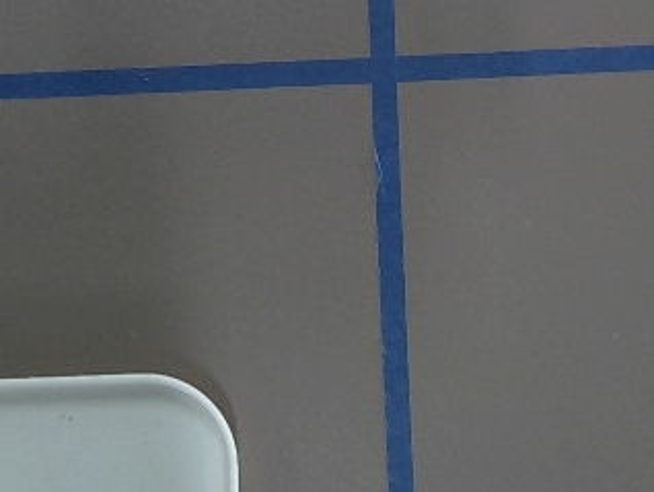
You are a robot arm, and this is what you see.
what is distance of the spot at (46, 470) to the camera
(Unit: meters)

0.366 m

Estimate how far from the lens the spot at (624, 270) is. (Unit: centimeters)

37.5 cm

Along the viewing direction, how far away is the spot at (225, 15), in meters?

0.366 m

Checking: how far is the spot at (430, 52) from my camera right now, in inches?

14.5 in

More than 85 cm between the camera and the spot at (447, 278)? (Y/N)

N

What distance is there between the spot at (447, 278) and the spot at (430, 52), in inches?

3.5 in

